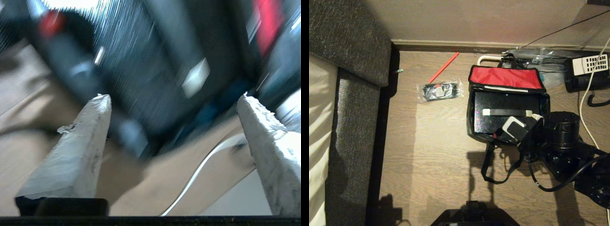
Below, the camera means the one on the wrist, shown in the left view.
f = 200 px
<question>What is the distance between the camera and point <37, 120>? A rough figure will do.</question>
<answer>roughly 36 cm</answer>
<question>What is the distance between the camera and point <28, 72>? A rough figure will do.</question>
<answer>roughly 32 cm</answer>
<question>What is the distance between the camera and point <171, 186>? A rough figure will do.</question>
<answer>roughly 56 cm</answer>
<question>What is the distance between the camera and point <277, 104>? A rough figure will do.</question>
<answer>roughly 46 cm</answer>
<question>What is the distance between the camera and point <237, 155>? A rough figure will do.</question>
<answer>roughly 62 cm</answer>
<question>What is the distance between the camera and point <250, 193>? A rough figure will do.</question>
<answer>roughly 64 cm</answer>
